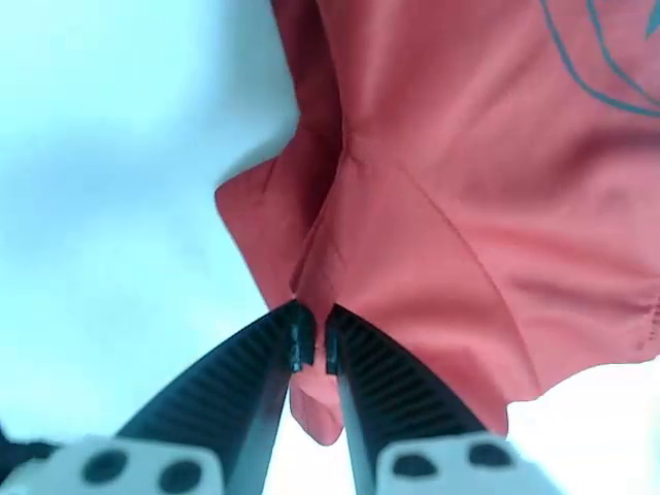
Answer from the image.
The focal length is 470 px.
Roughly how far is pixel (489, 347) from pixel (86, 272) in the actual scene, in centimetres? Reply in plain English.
The estimated distance from pixel (86, 272) to pixel (489, 347) is 17.1 cm.
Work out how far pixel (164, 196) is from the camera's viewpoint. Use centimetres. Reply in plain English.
From the lens, pixel (164, 196) is about 18.2 cm away.
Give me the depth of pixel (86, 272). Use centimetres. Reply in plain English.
The camera sees pixel (86, 272) at a depth of 18.6 cm.
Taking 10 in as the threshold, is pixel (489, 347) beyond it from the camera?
No
